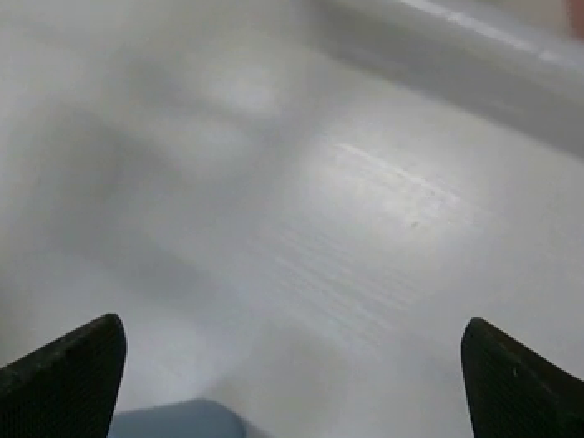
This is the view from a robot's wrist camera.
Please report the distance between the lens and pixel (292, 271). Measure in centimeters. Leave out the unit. 39.8
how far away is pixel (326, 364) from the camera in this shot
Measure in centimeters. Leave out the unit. 38.7
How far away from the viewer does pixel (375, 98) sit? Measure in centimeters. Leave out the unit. 38.8
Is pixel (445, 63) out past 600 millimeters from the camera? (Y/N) N
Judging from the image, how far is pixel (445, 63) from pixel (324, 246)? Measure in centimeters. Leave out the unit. 12.7
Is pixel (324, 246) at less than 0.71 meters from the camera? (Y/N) Y
